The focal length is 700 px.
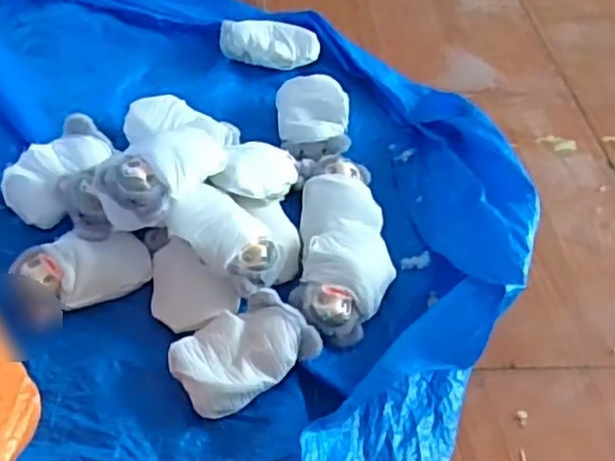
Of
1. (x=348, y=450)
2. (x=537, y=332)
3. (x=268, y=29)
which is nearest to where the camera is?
(x=348, y=450)

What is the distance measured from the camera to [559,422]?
948mm

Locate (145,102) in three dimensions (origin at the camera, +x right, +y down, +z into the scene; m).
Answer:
(-0.263, -0.209, 1.127)

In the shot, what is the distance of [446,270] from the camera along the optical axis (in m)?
1.05

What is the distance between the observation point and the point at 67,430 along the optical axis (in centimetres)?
82.8

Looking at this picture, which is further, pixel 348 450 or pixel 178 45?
pixel 178 45

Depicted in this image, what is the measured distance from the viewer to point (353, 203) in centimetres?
106.5

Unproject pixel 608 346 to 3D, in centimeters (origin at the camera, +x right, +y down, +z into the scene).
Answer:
(43.1, 16.6, 103.8)

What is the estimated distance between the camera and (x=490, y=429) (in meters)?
0.93

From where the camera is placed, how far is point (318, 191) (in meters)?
1.07

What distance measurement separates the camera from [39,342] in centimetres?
91.0

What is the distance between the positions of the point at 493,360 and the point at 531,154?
17.05 inches

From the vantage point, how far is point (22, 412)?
589 millimetres

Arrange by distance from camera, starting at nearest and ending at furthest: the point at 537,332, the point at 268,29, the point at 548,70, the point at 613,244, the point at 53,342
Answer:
the point at 53,342 → the point at 537,332 → the point at 613,244 → the point at 268,29 → the point at 548,70

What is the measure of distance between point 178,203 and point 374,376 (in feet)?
1.12

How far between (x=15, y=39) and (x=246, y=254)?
66.5 centimetres

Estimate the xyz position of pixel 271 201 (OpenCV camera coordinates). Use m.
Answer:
(-0.053, -0.043, 1.034)

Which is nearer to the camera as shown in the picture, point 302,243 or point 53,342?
point 53,342

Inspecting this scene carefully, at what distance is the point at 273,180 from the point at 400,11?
65.2cm

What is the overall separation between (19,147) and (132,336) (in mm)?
392

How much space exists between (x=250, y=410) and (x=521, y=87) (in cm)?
86.6

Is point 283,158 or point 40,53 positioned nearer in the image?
point 283,158

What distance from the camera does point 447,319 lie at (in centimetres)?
91.3
